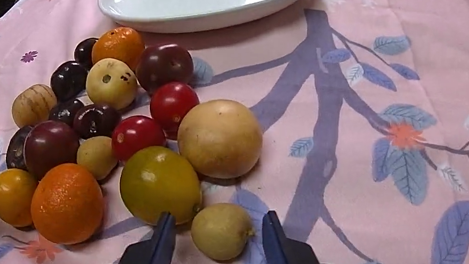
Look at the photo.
- With the tan oval fruit @ x=219, y=137 as the fixed target, is the yellow fruit @ x=160, y=180 moved down or up in the image?
- Up
- Fingers open to 0.03m. Is the tan oval fruit @ x=219, y=137 too wide for them? True or false?
- True
- how far and which way, in camera directions (left/right, up/down, forward/back), is the orange @ x=68, y=197 from the tan oval fruit @ x=219, y=137? Use meters.
- 0.076m to the left / 0.030m down / 0.013m back
- In this wrist-camera shot, is the orange @ x=68, y=197 to the right or the left of the yellow fruit @ x=160, y=180?
- Left
